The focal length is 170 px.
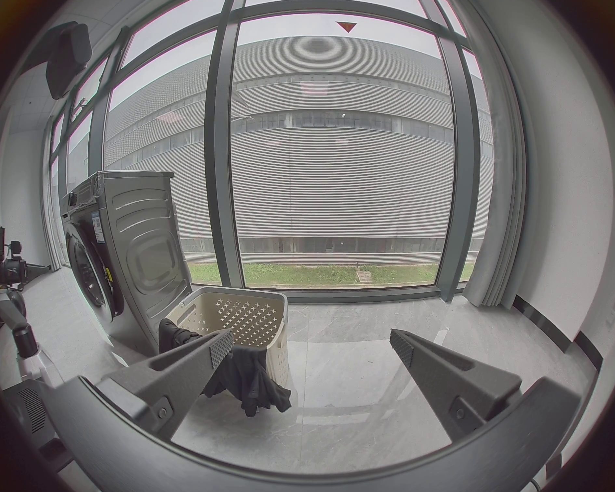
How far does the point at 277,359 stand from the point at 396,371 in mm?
533

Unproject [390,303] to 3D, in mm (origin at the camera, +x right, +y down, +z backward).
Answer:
(551, 383, -1018)

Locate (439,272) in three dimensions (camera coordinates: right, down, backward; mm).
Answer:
(972, 199, -1044)

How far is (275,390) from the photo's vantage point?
0.351 m

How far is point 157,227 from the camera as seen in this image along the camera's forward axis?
1.928 feet

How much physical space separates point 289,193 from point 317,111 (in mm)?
491

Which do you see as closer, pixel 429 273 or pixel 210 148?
pixel 210 148

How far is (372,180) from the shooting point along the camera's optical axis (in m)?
0.889

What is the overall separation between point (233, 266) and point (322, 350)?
700 millimetres

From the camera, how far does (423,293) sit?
1031 millimetres

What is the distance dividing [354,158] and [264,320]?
918 millimetres

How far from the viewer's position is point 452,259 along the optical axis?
0.916 m

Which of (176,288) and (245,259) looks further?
(245,259)

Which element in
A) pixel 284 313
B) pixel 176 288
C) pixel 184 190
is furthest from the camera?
pixel 184 190

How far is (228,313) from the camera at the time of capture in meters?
0.627

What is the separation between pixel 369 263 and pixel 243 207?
86.4 cm

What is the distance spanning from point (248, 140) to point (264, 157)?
0.139 meters

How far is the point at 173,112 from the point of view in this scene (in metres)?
0.748

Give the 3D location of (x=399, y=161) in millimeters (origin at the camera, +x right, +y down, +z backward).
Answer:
(534, -492, -845)

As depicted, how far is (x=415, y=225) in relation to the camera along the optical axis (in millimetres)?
964

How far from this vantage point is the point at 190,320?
0.516 metres

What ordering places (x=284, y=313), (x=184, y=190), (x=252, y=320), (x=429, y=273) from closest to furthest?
(x=284, y=313), (x=252, y=320), (x=184, y=190), (x=429, y=273)

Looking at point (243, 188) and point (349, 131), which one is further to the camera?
point (243, 188)
